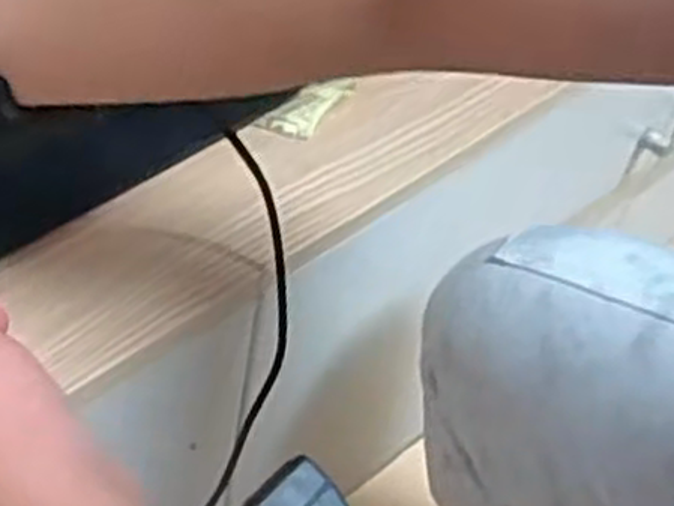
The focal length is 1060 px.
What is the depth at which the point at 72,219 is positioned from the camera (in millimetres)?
574

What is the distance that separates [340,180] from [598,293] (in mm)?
156

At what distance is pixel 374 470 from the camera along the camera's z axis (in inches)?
40.70

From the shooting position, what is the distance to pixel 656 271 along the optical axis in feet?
1.958

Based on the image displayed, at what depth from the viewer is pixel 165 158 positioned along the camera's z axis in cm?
59.8

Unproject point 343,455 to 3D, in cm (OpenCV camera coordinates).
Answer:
(0.4, 19.8, 103.7)

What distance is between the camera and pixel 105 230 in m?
0.566

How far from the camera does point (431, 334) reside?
24.84 inches

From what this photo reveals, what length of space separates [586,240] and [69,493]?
39.3 cm

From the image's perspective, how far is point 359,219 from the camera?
62.8 cm

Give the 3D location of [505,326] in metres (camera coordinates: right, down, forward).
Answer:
(0.088, 0.041, 0.594)

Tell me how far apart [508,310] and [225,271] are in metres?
0.154

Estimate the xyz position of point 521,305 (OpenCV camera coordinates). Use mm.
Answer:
(96, 29, 590)

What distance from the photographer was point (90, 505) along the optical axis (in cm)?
29.3

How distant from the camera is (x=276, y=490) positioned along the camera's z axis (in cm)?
30.4
